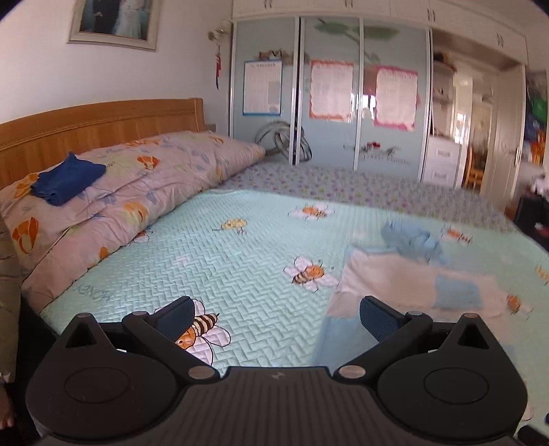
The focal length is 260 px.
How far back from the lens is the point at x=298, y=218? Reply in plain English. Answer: The distance from the camera to the point at x=298, y=218 is 91.4 centimetres.
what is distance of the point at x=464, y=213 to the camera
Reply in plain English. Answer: The depth of the point at x=464, y=213 is 106.0 centimetres.
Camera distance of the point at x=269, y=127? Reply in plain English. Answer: The point at x=269, y=127 sits 255.9 centimetres from the camera.
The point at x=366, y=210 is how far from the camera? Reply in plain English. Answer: The point at x=366, y=210 appears at a camera distance of 101.0 centimetres.
